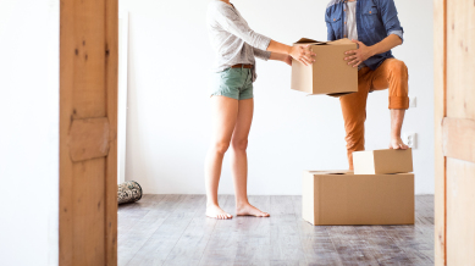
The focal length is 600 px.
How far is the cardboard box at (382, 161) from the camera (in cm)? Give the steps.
Endpoints: (353, 163), (412, 159)
Actual size: about 34.4 cm
Size in pixels = sqrt((412 - 353)^2 + (163 - 159)^2) = 59 px
Depth = focal length * actual size / size in pixels = 600 * 34.4 / 59 = 349.8 cm
